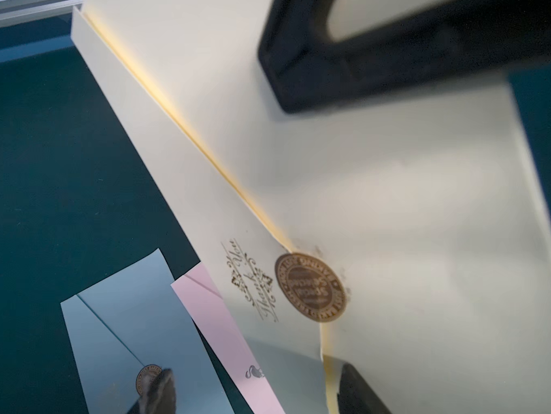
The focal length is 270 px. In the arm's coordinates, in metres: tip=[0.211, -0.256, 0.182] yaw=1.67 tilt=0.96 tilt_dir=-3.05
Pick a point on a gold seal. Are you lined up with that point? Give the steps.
Gold seal: at (307, 291)
Going straight down, the gripper lands at: (257, 373)
Gap right in the picture ≈ 0.016 m
Gap up in the picture ≈ 0.022 m
Picture right, in the arm's axes = (cos(yaw), sin(yaw)) = (cos(1.67), sin(1.67)) = (-0.099, 0.995)
Picture up, in the arm's axes = (-sin(yaw), cos(yaw)) = (-0.995, -0.099)
Move = gap right × picture right + gap up × picture up = 0.016 × (-0.099, 0.995) + 0.022 × (-0.995, -0.099) = (-0.023, 0.014) m
New position = tip + move = (0.211, -0.256) + (-0.023, 0.014) = (0.188, -0.242) m
Distance to move = √((-0.023)² + 0.014²) = 0.027 m
Lined up (within 0.02 m)? 0.027 ≥ 0.02, so no
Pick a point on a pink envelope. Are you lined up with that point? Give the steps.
Pink envelope: at (193, 286)
Going straight down, the gripper lands at: (257, 373)
Gap right in the picture ≈ -0.065 m
Gap up in the picture ≈ 0.075 m
Picture right, in the arm's axes = (cos(yaw), sin(yaw)) = (cos(1.67), sin(1.67)) = (-0.099, 0.995)
Picture up, in the arm's axes = (-sin(yaw), cos(yaw)) = (-0.995, -0.099)
Move = gap right × picture right + gap up × picture up = -0.065 × (-0.099, 0.995) + 0.075 × (-0.995, -0.099) = (-0.068, -0.072) m
New position = tip + move = (0.211, -0.256) + (-0.068, -0.072) = (0.143, -0.328) m
Distance to move = √((-0.068)² + (-0.072)²) = 0.099 m
Lined up (within 0.02 m)? 0.099 ≥ 0.02, so no
